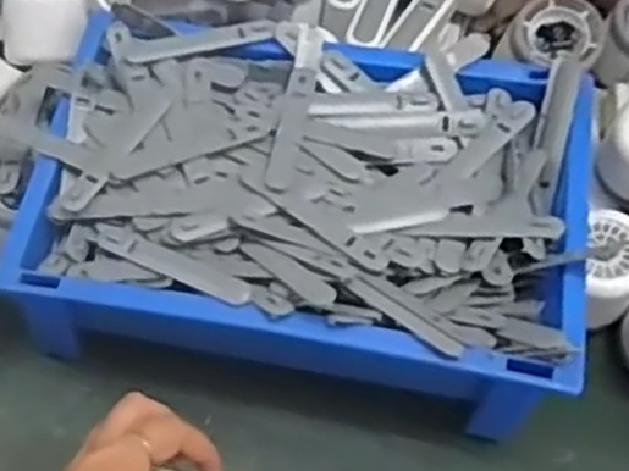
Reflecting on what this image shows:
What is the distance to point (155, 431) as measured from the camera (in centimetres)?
44.2

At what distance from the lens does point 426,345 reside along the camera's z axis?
0.473 m

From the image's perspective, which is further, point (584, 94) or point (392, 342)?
point (584, 94)

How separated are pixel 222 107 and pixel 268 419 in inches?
7.44

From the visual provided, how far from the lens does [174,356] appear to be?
0.569 m

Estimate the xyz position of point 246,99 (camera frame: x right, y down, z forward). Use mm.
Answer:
(-44, -80, 568)

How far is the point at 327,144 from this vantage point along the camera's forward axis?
552mm

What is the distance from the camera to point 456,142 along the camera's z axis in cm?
56.3

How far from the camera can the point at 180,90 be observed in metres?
0.560

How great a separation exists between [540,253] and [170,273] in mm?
195

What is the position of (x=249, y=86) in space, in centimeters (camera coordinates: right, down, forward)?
(-4.3, -9.0, 57.8)

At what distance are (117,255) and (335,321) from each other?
0.127m

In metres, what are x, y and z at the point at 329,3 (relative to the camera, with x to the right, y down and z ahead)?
(0.005, -0.156, 0.662)

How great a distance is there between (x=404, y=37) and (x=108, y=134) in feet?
0.714

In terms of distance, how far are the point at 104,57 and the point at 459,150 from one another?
8.86 inches

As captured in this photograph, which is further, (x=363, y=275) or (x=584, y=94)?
(x=584, y=94)

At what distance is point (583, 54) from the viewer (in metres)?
0.648

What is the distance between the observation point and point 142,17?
0.576 m

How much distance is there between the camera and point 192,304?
19.07 inches

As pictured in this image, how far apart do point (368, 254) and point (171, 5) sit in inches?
10.41
